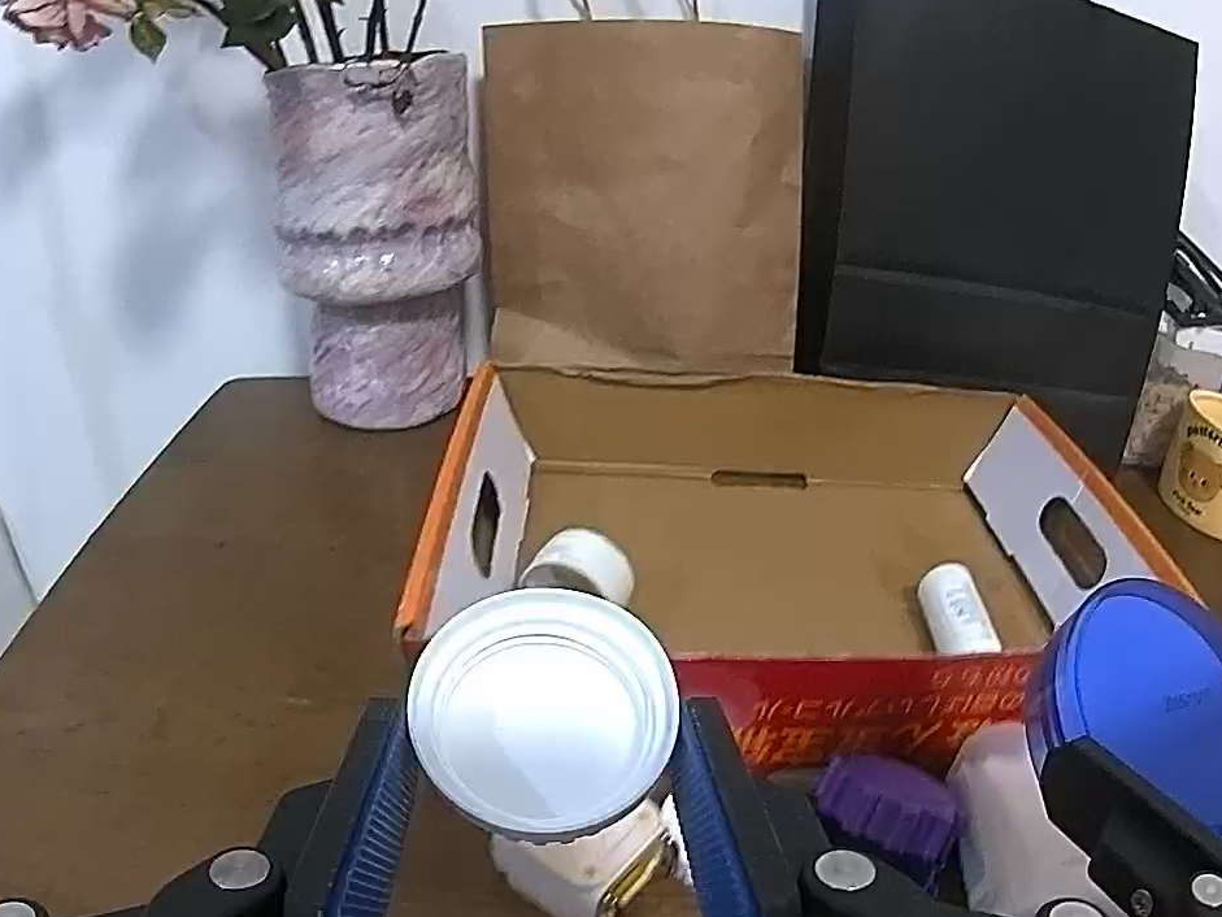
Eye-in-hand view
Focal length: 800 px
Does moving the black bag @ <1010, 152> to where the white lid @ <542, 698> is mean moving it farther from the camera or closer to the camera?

closer

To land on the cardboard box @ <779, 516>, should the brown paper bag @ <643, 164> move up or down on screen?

down

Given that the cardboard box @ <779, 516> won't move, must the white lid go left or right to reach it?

right

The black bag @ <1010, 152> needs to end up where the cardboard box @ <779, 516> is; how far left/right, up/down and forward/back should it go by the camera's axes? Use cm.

left: 14.6 centimeters, then down: 21.5 centimeters, then forward: 5.1 centimeters

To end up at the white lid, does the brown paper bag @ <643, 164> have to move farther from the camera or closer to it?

closer

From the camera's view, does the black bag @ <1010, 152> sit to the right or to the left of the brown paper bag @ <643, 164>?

right

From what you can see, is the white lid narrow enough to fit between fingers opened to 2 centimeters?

no

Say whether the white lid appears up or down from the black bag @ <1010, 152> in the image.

down

